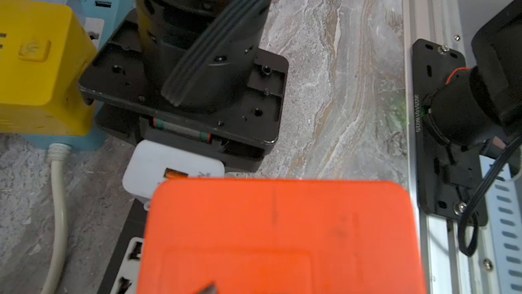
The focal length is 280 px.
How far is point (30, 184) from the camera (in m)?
0.202
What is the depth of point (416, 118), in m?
0.306
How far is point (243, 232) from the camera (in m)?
0.060
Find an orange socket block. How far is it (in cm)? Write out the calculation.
Location: (277, 264)
Endpoints: (141, 264), (421, 264)
Span in pixels = 421 - 141 = 280 px
True span ≈ 5.9 cm
Depth = focal length * true span / span in pixels = 280 * 5.9 / 280 = 5.9 cm
